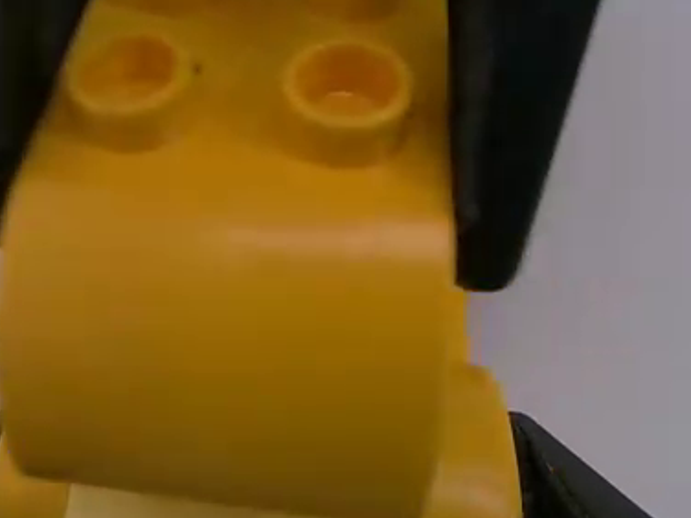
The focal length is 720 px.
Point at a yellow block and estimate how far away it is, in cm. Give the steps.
Pixel: (230, 307)
Edge pixels: (10, 200), (450, 225)
Size in the image = sqrt((450 - 10)**2 + (225 - 200)**2) = 441 px
True size ~ 3.2 cm
Depth = focal length * true size / size in the image = 720 * 3.2 / 441 = 5.2 cm
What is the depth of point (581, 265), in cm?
11.8
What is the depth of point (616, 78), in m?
0.14
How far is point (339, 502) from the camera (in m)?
0.06
